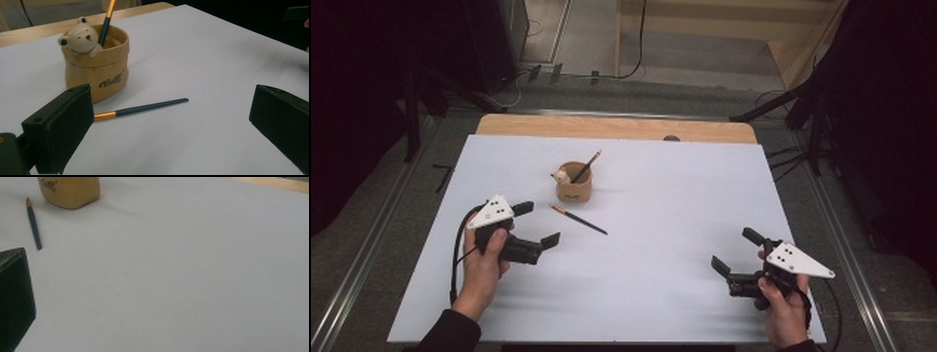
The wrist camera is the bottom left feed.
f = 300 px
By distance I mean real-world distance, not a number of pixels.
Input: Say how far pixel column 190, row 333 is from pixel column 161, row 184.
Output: 29.9 cm.
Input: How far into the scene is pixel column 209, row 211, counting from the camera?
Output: 36.1 cm.
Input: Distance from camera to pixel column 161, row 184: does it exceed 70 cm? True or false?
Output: False.
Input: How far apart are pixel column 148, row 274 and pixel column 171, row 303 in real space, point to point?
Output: 4.5 cm.
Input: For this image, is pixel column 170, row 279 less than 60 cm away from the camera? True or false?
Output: True.
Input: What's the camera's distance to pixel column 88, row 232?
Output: 34.1 cm.
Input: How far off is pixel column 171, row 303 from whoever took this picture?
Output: 23.2 cm.
